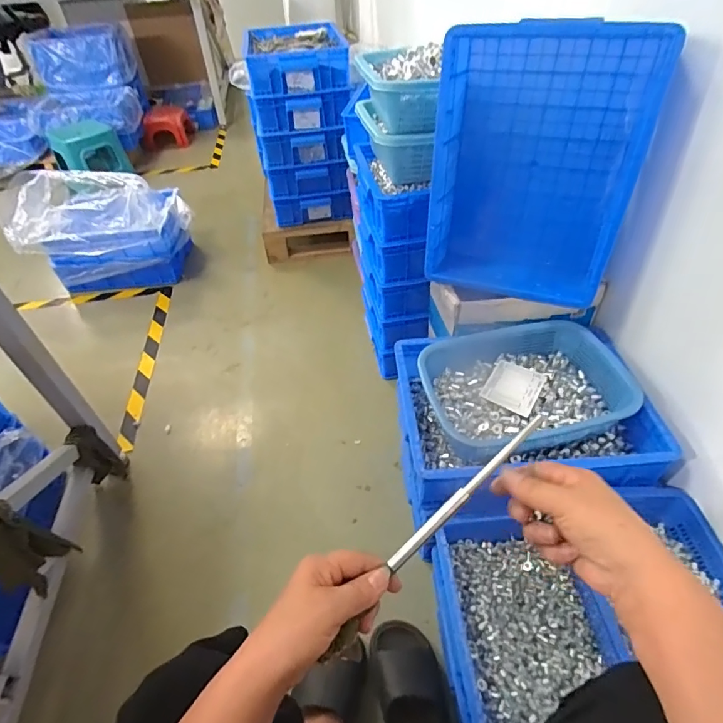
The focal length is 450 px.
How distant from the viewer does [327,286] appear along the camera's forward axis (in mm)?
1527

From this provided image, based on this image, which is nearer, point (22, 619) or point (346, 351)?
point (22, 619)

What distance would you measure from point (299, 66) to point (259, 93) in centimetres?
14.0

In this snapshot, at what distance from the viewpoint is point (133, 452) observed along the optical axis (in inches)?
43.59

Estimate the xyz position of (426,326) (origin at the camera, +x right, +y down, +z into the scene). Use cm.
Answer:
(15.9, -8.7, 110.0)

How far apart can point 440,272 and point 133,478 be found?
0.84 meters

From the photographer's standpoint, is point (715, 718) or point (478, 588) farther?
point (478, 588)

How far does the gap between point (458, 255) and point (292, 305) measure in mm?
715

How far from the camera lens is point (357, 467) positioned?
1059 mm

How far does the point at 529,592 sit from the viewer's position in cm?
72.0

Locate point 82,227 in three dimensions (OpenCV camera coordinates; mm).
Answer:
(-947, -454, 1525)

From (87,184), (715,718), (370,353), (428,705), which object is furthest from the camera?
(87,184)

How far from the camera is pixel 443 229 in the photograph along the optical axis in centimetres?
87.2

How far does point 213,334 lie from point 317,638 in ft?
3.96

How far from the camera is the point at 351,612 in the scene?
351 mm

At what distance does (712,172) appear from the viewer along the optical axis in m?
0.59

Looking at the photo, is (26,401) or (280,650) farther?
(26,401)

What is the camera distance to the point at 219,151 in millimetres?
2454

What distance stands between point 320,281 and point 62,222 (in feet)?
2.76

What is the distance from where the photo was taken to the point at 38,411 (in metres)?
1.04

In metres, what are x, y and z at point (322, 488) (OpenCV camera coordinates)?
(-0.087, 0.285, 1.011)

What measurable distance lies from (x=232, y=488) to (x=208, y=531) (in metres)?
0.11

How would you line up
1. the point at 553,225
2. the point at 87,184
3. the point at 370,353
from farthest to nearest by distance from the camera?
the point at 87,184 > the point at 370,353 > the point at 553,225
